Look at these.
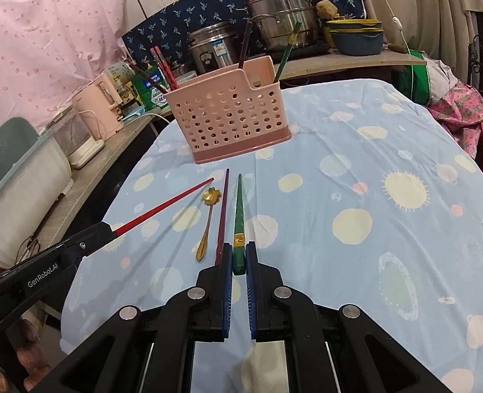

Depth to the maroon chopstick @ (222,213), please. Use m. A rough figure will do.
0.29 metres
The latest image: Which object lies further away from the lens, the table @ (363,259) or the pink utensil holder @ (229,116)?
the pink utensil holder
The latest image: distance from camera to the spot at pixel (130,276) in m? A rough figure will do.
0.26 metres
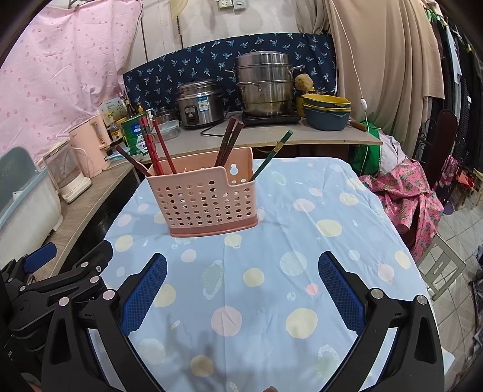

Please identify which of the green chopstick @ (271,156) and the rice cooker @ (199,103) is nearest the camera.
the green chopstick
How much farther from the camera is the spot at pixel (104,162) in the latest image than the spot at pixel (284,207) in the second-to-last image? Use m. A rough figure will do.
0.37 metres
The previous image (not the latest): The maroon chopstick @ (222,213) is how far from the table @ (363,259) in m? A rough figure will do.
0.18 metres
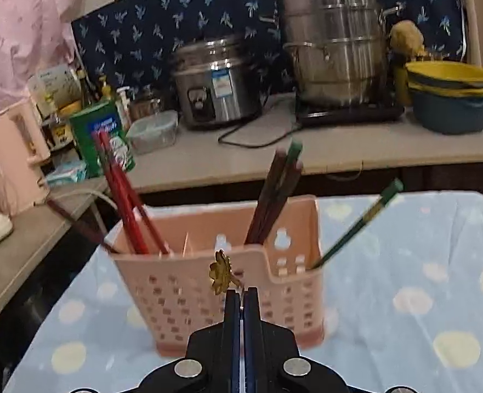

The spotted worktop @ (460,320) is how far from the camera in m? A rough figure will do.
0.30 metres
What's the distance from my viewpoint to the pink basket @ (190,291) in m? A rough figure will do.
0.29 metres
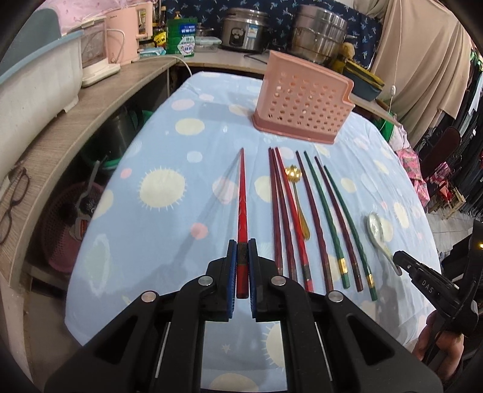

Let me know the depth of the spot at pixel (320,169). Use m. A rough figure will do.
0.30 metres
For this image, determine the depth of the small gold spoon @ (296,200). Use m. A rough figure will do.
0.25 metres
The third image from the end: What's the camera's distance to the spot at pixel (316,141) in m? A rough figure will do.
0.66 metres
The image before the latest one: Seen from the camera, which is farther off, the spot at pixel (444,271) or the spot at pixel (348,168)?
the spot at pixel (348,168)
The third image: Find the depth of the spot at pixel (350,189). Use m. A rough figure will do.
0.70 metres
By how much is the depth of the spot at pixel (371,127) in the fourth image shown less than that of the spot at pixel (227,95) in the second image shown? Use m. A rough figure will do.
0.56 metres
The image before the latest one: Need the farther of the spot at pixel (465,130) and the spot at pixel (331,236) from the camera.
the spot at pixel (465,130)
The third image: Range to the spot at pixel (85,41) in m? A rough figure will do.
1.17 metres
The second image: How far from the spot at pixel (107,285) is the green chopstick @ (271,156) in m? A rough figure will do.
0.39 metres
